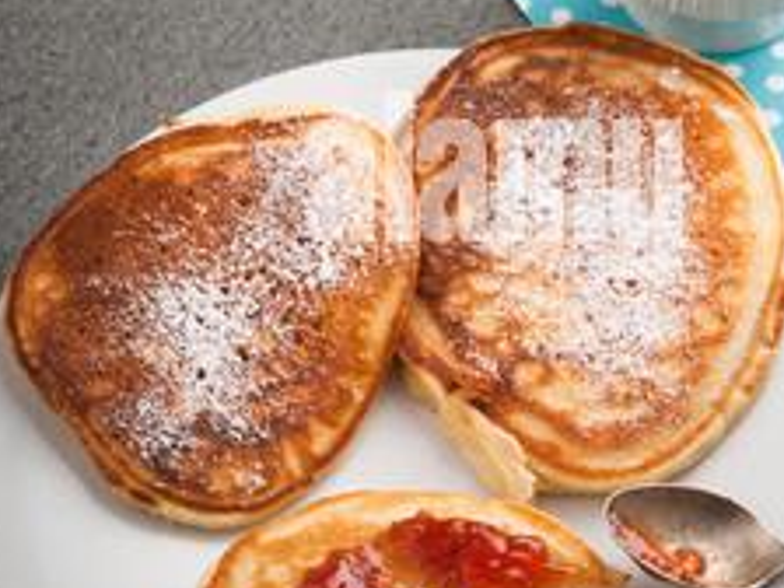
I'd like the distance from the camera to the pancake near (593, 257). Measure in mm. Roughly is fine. 776 mm
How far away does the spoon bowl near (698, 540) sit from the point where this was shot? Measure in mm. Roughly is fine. 739 mm
